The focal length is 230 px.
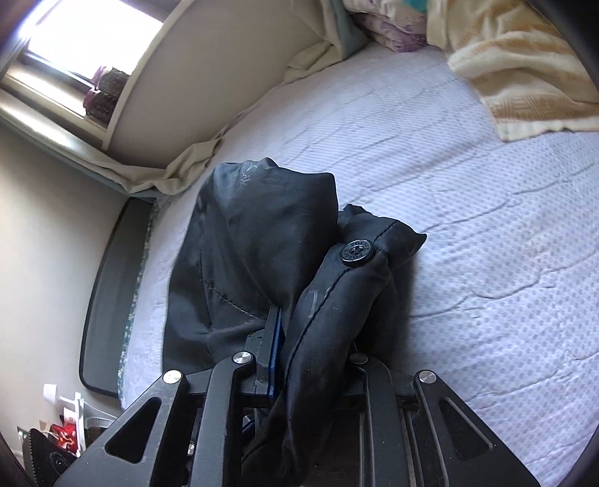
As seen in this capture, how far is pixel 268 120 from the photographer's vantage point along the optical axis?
579mm

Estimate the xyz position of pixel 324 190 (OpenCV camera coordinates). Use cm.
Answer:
(1.5, -3.4, 11.4)

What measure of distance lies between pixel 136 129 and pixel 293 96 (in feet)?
2.571

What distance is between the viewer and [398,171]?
0.229 meters

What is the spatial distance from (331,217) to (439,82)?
0.325 meters

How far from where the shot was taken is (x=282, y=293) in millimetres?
110

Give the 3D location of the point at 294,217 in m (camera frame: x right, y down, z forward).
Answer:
(-0.001, -0.019, 0.112)

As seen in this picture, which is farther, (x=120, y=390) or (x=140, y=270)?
(x=140, y=270)

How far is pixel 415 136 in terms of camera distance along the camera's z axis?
8.87 inches

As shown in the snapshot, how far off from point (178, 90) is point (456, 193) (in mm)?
988

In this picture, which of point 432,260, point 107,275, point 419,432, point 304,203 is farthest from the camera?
point 107,275

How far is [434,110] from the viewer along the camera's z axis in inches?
8.52

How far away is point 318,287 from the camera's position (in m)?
0.091

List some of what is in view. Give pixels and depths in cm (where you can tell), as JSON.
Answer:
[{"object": "yellow towel", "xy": [524, 75]}, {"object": "bed", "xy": [487, 225], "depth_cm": 14.3}]

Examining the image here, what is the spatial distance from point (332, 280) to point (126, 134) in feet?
4.046

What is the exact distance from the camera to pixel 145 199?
45.81 inches

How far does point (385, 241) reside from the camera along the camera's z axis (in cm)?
10.4
